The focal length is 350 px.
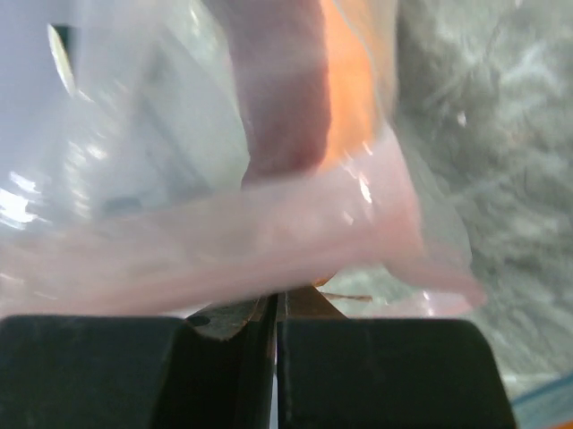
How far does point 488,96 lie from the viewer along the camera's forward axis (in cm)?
16.8

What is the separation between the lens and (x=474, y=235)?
193 millimetres

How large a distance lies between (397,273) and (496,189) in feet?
0.286

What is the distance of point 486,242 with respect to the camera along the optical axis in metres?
0.189

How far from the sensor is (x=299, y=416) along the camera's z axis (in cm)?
2.8

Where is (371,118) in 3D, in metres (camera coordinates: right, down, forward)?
(0.047, -0.057, 0.213)

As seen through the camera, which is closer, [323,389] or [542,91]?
[323,389]

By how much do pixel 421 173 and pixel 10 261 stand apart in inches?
16.10

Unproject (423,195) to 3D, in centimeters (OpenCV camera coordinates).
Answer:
(7.8, -1.1, 21.1)

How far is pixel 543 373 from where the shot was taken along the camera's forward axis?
0.606 ft

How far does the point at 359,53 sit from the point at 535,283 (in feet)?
0.513

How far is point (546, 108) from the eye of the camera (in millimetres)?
150

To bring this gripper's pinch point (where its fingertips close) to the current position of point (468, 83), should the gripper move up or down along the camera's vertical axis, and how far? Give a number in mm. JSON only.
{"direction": "up", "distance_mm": 83}

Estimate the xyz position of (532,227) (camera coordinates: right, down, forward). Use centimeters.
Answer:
(11.6, 0.7, 16.9)

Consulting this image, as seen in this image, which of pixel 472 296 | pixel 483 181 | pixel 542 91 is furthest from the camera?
pixel 472 296

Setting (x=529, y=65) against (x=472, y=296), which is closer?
(x=529, y=65)

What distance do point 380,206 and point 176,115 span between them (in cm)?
19.7

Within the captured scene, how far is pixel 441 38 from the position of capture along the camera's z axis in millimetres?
176

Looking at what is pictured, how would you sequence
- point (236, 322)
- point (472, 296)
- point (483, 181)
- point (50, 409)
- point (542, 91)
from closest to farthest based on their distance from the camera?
point (50, 409) < point (236, 322) < point (542, 91) < point (483, 181) < point (472, 296)

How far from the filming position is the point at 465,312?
0.695 ft

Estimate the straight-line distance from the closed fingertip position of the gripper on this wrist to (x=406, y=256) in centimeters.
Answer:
10.8

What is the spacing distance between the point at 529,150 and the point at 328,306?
0.444 feet

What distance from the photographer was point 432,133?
195 millimetres

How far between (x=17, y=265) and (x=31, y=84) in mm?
281

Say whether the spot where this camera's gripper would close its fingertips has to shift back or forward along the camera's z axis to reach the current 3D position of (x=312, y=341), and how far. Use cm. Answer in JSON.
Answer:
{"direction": "back", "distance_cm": 11.7}

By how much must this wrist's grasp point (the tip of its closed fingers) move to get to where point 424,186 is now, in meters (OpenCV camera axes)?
(0.084, -0.034, 0.060)
